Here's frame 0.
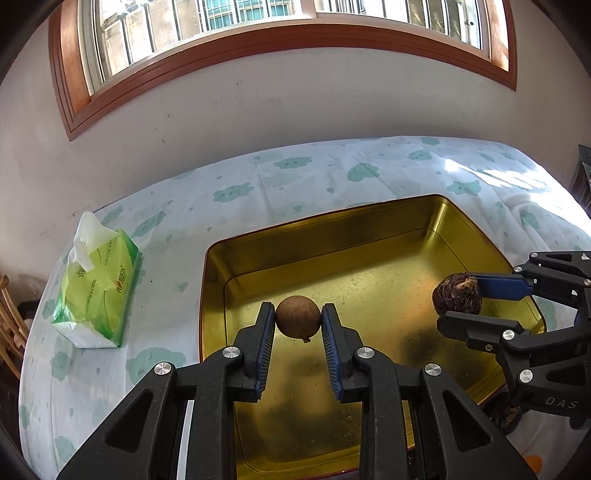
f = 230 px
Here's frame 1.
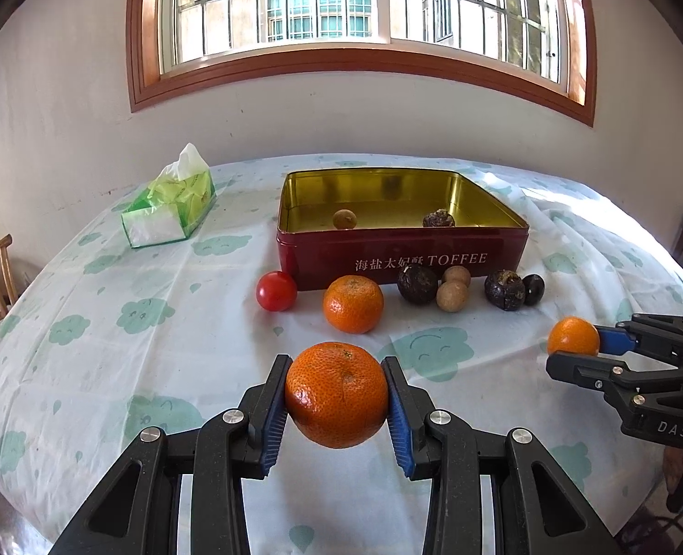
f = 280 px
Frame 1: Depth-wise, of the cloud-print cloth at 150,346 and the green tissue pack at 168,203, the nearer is the cloud-print cloth.
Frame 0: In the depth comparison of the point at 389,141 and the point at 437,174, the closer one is the point at 437,174.
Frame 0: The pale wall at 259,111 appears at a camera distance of 18.6 inches.
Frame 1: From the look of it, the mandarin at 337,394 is 3.5 inches from the camera.
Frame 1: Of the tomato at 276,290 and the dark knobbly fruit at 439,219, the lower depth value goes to the tomato.
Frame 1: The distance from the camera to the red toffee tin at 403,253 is 8.7 inches.
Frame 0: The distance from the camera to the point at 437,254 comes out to 8.1 inches.
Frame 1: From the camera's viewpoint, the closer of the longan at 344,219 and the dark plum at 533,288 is the dark plum.
